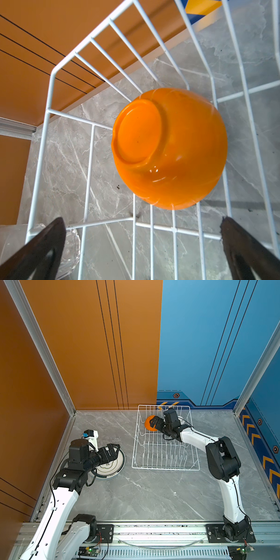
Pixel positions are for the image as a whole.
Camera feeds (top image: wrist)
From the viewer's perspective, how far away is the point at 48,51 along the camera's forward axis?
11.15 inches

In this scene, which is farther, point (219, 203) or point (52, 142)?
point (52, 142)

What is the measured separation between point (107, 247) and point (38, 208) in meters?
0.27

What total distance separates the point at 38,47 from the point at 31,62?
4.9 centimetres

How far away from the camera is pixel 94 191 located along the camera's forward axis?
10.93 inches

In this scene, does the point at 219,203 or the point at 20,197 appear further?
the point at 20,197

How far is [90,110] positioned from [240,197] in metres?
0.30

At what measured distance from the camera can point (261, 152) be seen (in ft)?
0.46

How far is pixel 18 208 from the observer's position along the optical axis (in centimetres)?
53.0

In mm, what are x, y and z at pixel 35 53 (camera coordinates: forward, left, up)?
(287, 190, 149)

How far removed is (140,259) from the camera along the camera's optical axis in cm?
19.6

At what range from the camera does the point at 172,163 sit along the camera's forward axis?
0.12 meters

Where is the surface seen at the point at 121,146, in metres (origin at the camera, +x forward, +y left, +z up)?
(0.140, 0.016, -0.005)

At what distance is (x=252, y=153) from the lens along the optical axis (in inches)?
5.62

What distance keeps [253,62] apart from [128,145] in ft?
0.49

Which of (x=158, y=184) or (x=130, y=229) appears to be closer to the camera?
(x=158, y=184)

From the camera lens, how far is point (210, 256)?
14.9 centimetres

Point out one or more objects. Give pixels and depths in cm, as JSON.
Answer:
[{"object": "orange bowl", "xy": [168, 150], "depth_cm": 11.5}]
